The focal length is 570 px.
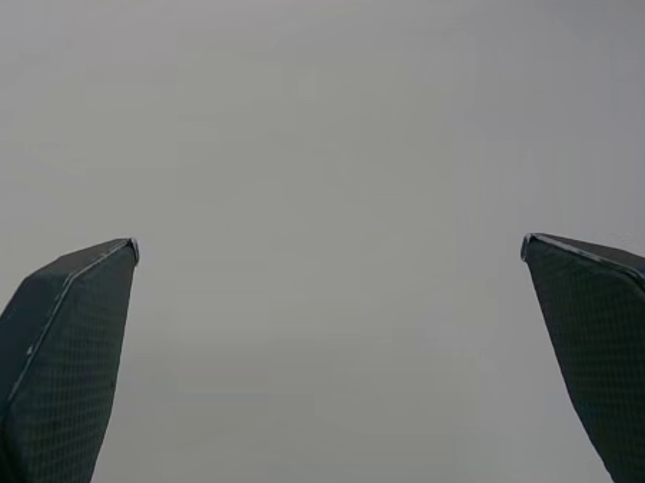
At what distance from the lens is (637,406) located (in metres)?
0.076

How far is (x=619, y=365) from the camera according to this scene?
3.11 inches

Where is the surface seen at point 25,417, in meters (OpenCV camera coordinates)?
(-0.031, 0.019, 0.057)

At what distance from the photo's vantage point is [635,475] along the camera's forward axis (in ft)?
0.252

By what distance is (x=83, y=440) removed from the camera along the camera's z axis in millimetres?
72

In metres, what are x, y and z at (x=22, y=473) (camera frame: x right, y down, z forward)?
(-0.031, 0.024, 0.057)

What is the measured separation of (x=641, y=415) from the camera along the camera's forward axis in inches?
2.95

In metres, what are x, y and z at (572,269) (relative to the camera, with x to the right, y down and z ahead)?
(0.038, 0.004, 0.090)

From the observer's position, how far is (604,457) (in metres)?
0.083

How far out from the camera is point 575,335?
90 mm

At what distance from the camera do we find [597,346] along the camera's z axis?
84 mm

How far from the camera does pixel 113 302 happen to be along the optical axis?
8.6cm
